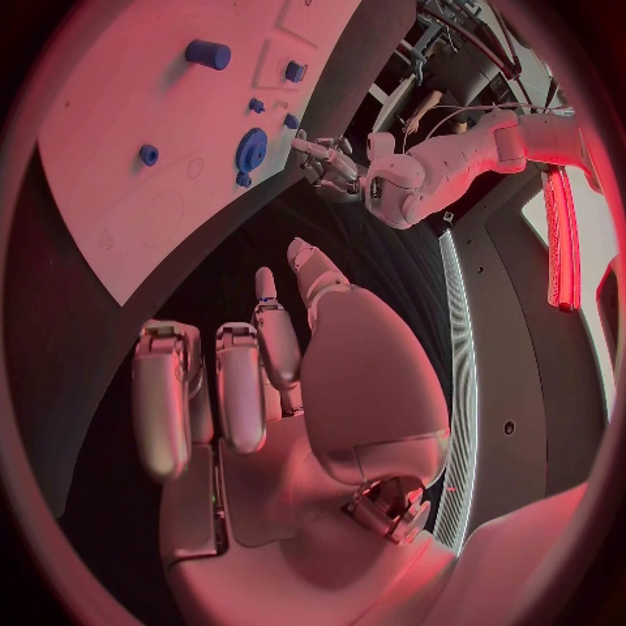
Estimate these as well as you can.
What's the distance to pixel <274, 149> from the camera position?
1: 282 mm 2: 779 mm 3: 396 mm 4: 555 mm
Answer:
1: 282 mm
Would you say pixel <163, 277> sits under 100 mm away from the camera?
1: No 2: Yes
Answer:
1: No
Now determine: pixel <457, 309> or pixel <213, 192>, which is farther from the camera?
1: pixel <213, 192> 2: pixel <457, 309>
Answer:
2: pixel <457, 309>
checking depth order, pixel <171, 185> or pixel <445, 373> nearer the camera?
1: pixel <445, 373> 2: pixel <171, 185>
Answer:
2: pixel <171, 185>
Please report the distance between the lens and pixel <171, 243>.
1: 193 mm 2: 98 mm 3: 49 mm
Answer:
1: 193 mm
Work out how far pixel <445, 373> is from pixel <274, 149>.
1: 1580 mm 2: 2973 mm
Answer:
1: 1580 mm
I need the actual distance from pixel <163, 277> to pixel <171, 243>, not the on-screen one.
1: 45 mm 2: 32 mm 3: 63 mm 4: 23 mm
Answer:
3: 63 mm
